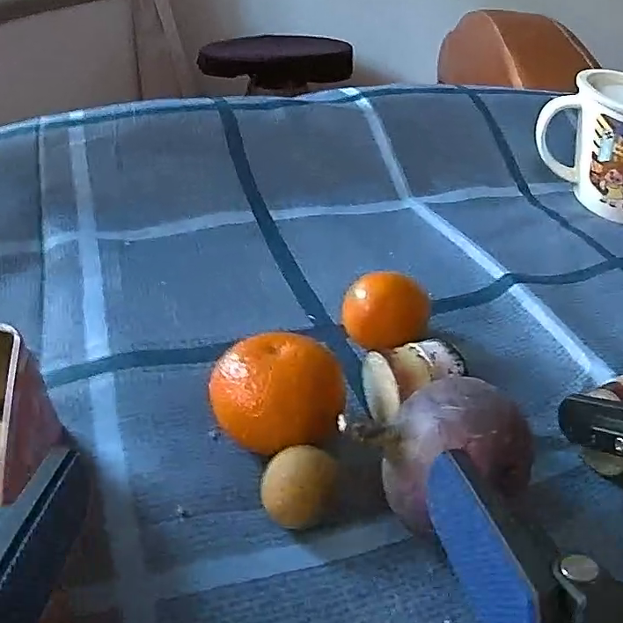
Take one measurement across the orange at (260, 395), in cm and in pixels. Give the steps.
Physical span ≈ 4.6 cm
Opposite edges: (212, 410), (340, 372)
Apparent span = √((340 − 212)² + (410 − 372)²) = 134 px
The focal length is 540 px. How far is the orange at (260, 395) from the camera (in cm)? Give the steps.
Depth = focal length × physical span / apparent span = 540 × 4.6 / 134 = 18.5 cm
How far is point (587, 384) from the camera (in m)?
0.21
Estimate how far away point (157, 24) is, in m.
2.12
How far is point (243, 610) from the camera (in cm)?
14.2
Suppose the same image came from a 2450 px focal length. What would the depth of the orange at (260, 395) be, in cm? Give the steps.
Depth = focal length × physical span / apparent span = 2450 × 4.6 / 134 = 84.1 cm
